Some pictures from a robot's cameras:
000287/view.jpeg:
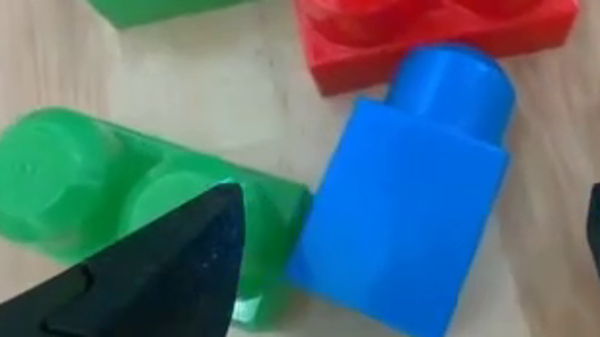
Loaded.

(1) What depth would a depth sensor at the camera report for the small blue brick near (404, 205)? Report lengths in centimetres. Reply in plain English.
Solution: The distance between the lens and the small blue brick near (404, 205) is 12 cm.
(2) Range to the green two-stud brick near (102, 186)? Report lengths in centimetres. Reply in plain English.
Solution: The camera sees the green two-stud brick near (102, 186) at a depth of 13 cm.
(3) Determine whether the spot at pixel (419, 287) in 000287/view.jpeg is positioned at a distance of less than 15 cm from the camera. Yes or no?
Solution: Yes.
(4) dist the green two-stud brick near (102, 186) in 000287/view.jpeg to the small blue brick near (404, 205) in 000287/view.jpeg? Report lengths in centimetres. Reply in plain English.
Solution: As the crow flies, the green two-stud brick near (102, 186) in 000287/view.jpeg to the small blue brick near (404, 205) in 000287/view.jpeg is 6 cm.
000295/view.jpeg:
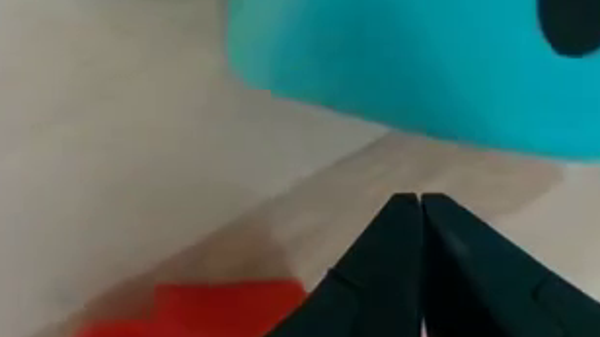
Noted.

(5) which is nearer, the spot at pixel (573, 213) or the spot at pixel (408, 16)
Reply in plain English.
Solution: Between the spot at pixel (573, 213) and the spot at pixel (408, 16), the lens is nearest to the spot at pixel (408, 16).
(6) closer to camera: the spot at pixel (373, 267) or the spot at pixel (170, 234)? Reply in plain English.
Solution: In the depth comparison of the spot at pixel (373, 267) and the spot at pixel (170, 234), the closer one is the spot at pixel (373, 267).
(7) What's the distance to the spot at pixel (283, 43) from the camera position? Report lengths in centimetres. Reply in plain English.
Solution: Relative to the camera, the spot at pixel (283, 43) sits at a depth of 9 cm.
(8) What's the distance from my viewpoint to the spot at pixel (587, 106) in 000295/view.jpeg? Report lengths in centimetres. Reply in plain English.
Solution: The range from the camera to the spot at pixel (587, 106) in 000295/view.jpeg is 9 cm.
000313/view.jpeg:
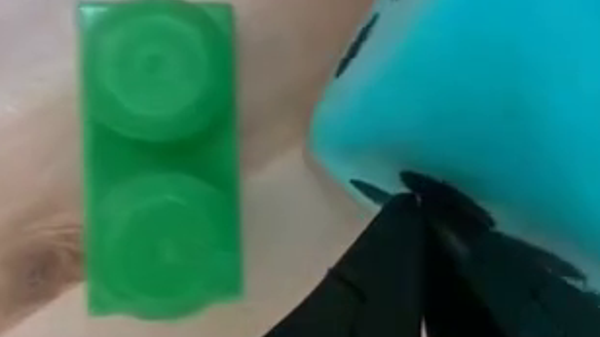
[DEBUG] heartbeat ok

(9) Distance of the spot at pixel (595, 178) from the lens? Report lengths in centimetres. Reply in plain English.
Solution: The camera sees the spot at pixel (595, 178) at a depth of 9 cm.
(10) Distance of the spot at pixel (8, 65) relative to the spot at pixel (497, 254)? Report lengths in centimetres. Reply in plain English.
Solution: Measured point to point, the spot at pixel (497, 254) and the spot at pixel (8, 65) are 12 cm apart.
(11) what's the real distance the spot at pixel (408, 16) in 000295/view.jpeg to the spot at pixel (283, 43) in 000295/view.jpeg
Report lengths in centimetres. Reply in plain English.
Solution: The real-world distance between the spot at pixel (408, 16) in 000295/view.jpeg and the spot at pixel (283, 43) in 000295/view.jpeg is approximately 2 cm.
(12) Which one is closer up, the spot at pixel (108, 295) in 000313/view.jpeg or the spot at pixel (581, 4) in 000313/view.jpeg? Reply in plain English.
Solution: Out of the spot at pixel (108, 295) in 000313/view.jpeg and the spot at pixel (581, 4) in 000313/view.jpeg, closest to the camera is the spot at pixel (581, 4) in 000313/view.jpeg.
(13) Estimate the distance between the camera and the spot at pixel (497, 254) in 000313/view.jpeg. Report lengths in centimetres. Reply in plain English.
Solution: The spot at pixel (497, 254) in 000313/view.jpeg is at a depth of 8 cm.
